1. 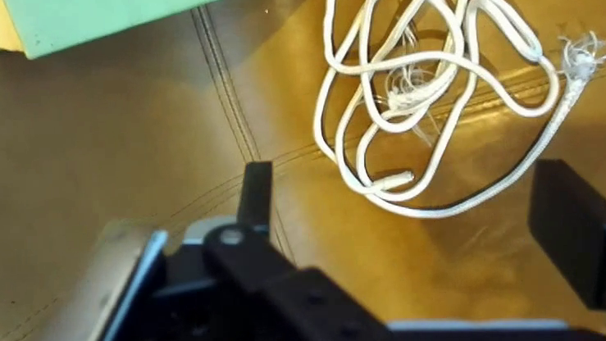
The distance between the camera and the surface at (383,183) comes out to 471 mm.
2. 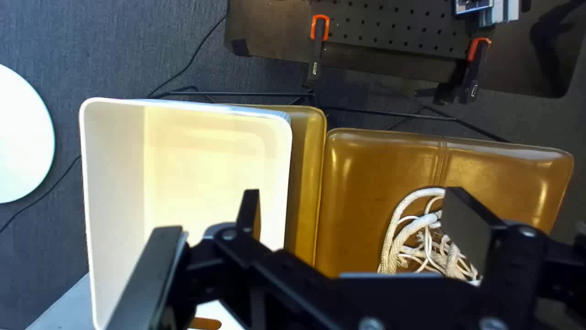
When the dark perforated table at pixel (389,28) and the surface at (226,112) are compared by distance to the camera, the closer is the surface at (226,112).
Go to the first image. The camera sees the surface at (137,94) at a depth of 386 mm.
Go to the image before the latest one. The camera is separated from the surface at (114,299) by 102 mm.
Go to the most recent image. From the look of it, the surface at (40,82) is 1314 mm from the camera.
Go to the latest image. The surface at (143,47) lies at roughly 1277 mm from the camera.
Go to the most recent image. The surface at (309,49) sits 587 mm from the camera.
